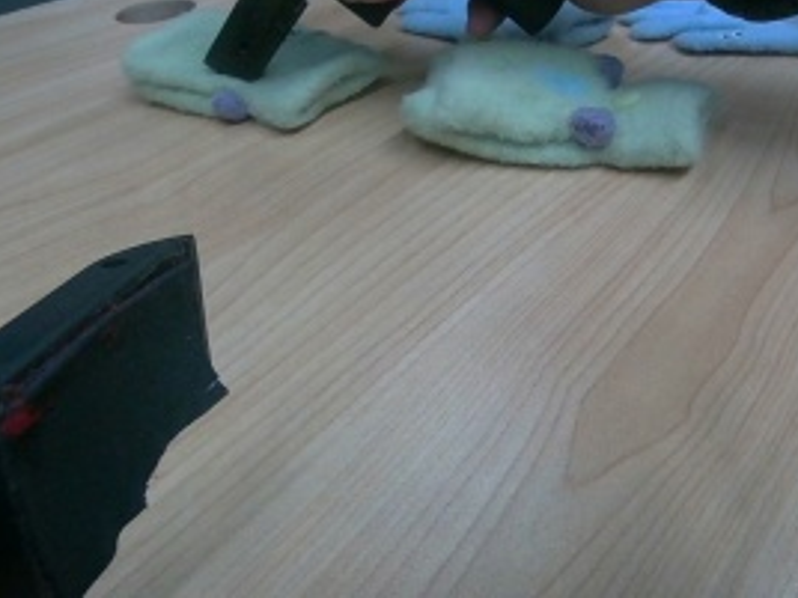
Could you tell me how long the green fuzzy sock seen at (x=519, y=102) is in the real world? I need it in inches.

4.2

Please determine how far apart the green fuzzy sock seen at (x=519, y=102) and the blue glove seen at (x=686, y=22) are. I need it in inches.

5.9

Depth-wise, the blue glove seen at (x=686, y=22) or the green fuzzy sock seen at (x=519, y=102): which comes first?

green fuzzy sock

